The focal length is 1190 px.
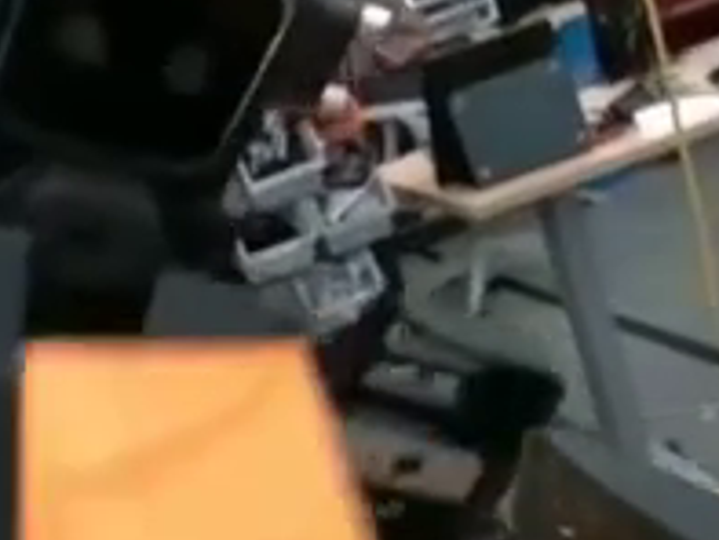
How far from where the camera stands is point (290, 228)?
224.8 cm

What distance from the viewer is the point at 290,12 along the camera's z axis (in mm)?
197

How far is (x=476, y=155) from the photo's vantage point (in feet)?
7.559

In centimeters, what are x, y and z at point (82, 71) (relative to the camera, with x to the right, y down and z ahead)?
(-4.7, -3.4, 19.4)

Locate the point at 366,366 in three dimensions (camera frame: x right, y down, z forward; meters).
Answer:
(0.000, 0.018, 0.226)

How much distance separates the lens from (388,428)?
0.225 m

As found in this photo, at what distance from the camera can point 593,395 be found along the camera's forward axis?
2873 mm

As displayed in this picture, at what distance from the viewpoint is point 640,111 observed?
245.6cm

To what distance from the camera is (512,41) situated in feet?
7.608

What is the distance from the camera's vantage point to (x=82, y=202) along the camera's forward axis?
193mm

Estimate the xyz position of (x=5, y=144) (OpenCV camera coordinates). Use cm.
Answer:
(-6.0, -2.2, 19.5)

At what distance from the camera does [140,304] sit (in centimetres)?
19.5
